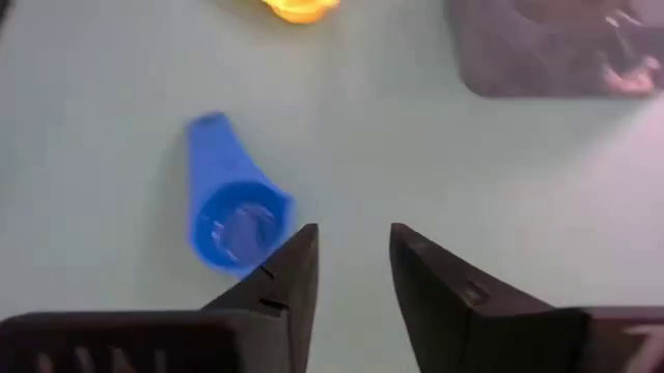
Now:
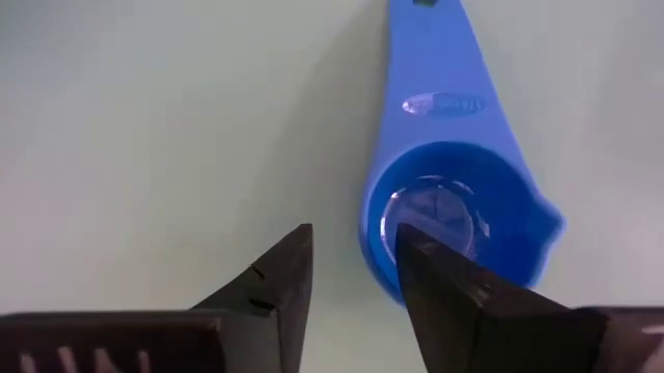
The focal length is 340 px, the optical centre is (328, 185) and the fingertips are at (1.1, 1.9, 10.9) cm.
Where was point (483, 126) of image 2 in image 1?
[244, 170]
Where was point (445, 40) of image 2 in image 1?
[220, 137]
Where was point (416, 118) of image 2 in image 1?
[210, 177]
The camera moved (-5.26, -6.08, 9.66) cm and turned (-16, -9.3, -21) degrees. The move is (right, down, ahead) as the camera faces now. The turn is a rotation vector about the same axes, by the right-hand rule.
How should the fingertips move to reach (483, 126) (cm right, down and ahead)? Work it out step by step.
In image 1: (244, 170)
Lens distortion: small
Corrected for the turn = (244, 170) rotated by (16, 9.3, 21) degrees = (326, 54)
Parallax in x = 326 - 483 = -157 px
Pixels from centre = 326 - 328 = -2 px
Depth = (focal length * move right - pixels from centre * move ahead) / parallax = (340 * (-5.26) - (-2) * 9.66) / (-157) = (-1788.4 - (-19.32)) / (-157) = -1769.08 / (-157) = 11.3 cm
Right of the camera = (x - centre x) * depth / focal length = (483 - 328) * 11.3 / 340 = 5.2 cm
Down from the camera = (y - centre y) * depth / focal length = (126 - 185) * 11.3 / 340 = -2.0 cm
Offset = (right, down, depth) - fingertips = (5.2, -2.0, 11.3) - (1.1, 1.9, 10.9) = (4.1, -3.9, 0.4) cm
Is that point where the fingertips would close? no
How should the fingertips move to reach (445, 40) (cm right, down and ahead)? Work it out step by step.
In image 1: (220, 137)
Lens distortion: small
Corrected for the turn = (220, 137) rotated by (16, 9.3, 21) degrees = (314, 10)
Parallax in x = 314 - 445 = -131 px
Pixels from centre = 314 - 328 = -14 px
Depth = (focal length * move right - pixels from centre * move ahead) / parallax = (340 * (-5.26) - (-14) * 9.66) / (-131) = (-1788.4 - (-135.24)) / (-131) = -1653.16 / (-131) = 12.6 cm
Right of the camera = (x - centre x) * depth / focal length = (445 - 328) * 12.6 / 340 = 4.3 cm
Down from the camera = (y - centre y) * depth / focal length = (40 - 185) * 12.6 / 340 = -5.4 cm
Offset = (right, down, depth) - fingertips = (4.3, -5.4, 12.6) - (1.1, 1.9, 10.9) = (3.2, -7.3, 1.7) cm
Is that point where the fingertips would close? no
